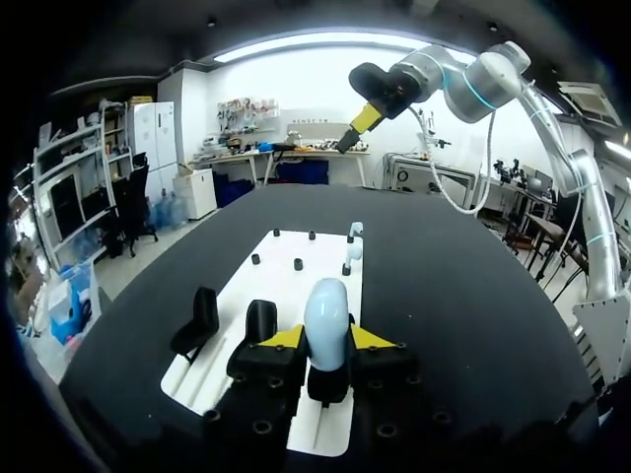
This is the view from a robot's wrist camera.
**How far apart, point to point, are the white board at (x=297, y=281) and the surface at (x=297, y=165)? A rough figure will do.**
approximately 9 feet

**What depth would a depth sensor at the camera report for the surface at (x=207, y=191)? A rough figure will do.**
approximately 8 feet

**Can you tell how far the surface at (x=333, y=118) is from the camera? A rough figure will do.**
approximately 8 feet

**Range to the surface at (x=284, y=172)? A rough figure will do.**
approximately 9 feet

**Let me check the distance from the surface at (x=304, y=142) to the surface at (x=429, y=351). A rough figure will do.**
approximately 10 feet

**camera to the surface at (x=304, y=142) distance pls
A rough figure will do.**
approximately 9 feet

